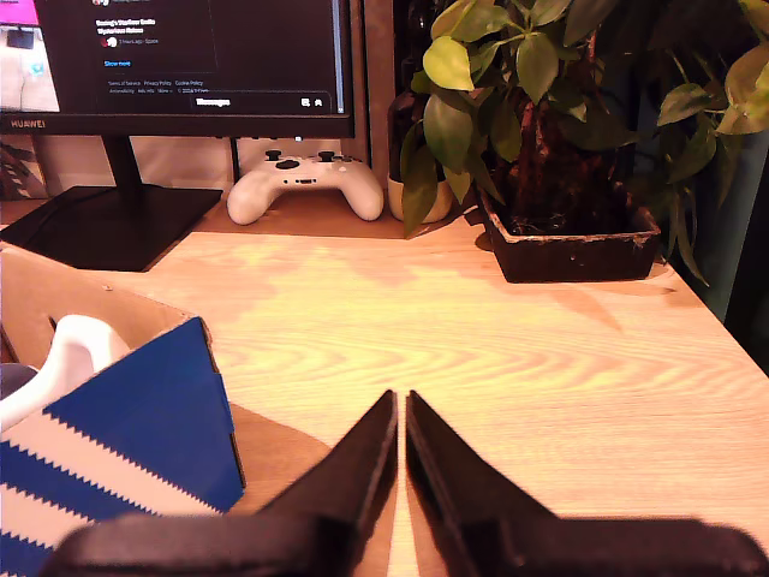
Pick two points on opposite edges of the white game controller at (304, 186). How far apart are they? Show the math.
Actual size ≈ 14.9 cm
Edges: (233, 188), (378, 184)
Size in pixels = √((378 - 233)² + (188 - 184)²) = 145 px
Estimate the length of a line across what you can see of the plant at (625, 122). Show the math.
Actual size ≈ 23.3 cm
Edges: (417, 91), (739, 140)
Size in pixels = √((739 - 417)² + (140 - 91)²) = 326 px
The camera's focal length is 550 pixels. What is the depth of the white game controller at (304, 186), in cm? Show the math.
Depth = focal length × actual size / size in pixels = 550 × 14.9 / 145 = 56.5 cm
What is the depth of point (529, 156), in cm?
45.5
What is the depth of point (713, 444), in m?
0.30
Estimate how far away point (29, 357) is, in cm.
33.3
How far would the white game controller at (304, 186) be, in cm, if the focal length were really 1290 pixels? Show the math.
Depth = focal length × actual size / size in pixels = 1290 × 14.9 / 145 = 132.6 cm
